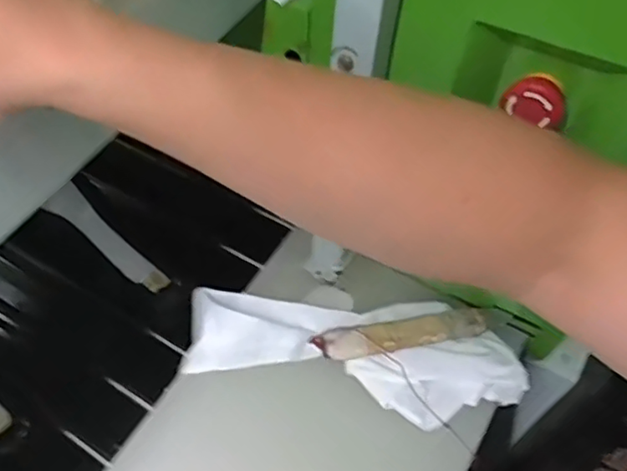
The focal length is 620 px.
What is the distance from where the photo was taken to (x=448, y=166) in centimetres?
28.2

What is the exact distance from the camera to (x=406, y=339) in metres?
0.540

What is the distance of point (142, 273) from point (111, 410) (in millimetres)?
136

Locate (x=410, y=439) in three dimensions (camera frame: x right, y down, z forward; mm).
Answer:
(77, 164, 503)

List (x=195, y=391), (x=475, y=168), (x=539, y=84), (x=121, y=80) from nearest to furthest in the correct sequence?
(x=121, y=80), (x=475, y=168), (x=539, y=84), (x=195, y=391)

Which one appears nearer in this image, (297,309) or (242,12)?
(242,12)

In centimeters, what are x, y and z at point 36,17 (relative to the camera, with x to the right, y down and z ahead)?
(-10.7, -8.4, 23.2)

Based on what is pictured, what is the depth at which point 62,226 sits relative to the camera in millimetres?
588

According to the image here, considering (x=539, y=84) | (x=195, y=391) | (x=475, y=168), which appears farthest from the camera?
(x=195, y=391)

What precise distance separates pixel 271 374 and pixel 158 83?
0.330 m

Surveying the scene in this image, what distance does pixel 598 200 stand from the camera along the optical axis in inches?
11.22

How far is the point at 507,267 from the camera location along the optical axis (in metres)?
0.302

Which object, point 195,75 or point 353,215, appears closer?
point 195,75

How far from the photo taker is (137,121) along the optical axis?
0.262m

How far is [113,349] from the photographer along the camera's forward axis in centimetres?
59.6

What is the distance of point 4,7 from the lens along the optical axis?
229 mm

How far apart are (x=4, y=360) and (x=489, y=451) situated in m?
0.717

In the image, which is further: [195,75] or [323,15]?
[323,15]

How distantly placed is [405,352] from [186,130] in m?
0.334

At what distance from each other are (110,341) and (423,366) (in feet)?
0.991

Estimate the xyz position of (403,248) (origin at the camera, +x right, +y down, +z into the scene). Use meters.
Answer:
(0.042, 0.007, 0.306)

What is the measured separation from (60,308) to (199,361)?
0.167 m

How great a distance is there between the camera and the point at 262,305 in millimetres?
561
